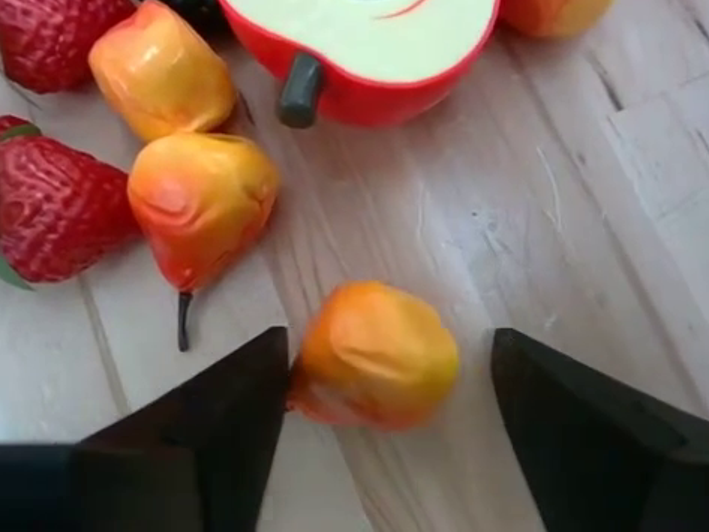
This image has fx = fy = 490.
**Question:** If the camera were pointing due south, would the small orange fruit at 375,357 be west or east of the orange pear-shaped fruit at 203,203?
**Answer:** West.

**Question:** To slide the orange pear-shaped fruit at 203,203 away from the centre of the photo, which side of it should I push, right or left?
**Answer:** Right.

